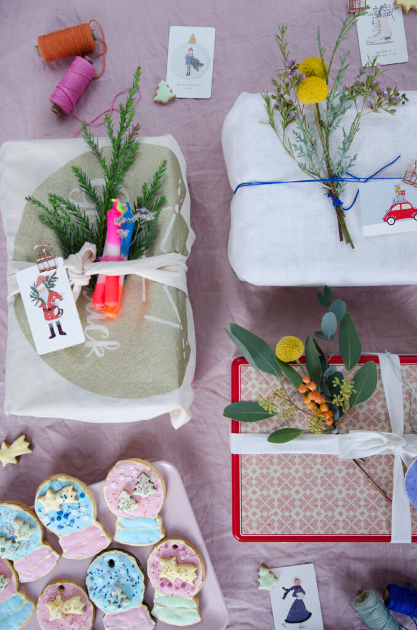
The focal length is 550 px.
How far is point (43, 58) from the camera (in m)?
0.677
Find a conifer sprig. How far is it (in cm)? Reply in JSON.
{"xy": [101, 198], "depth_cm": 54.5}
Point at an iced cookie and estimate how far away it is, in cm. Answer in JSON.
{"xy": [176, 581], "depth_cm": 57.0}
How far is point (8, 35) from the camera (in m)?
0.683
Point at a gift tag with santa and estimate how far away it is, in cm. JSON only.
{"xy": [50, 308], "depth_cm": 51.1}
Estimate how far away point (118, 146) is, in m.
0.535
